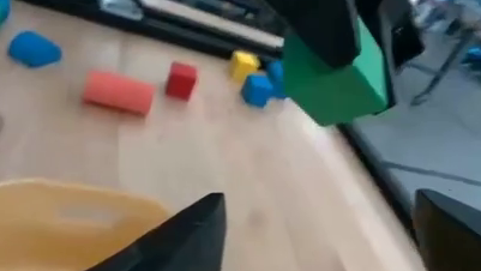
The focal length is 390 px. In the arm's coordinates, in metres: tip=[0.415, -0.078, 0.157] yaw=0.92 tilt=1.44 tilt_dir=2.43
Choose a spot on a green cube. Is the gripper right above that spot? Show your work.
Green cube: at (342, 79)
Going straight down, the gripper lands: below the image
Gap right in the image ≈ 0.004 m
Gap up in the image ≈ 0.048 m
Image right, in the arm's axes = (cos(yaw), sin(yaw)) = (cos(0.92), sin(0.92)) = (0.606, 0.796)
Image up, in the arm's axes = (-sin(yaw), cos(yaw)) = (-0.796, 0.606)
Move = gap right × image right + gap up × image up = 0.004 × (0.606, 0.796) + 0.048 × (-0.796, 0.606) = (-0.036, 0.032) m
Target = tip + move = (0.415, -0.078) + (-0.036, 0.032) = (0.379, -0.046) m
Length of the move = √((-0.036)² + 0.032²) = 0.048 m
Lined up (within 0.02 m)? 0.048 ≥ 0.02, so no
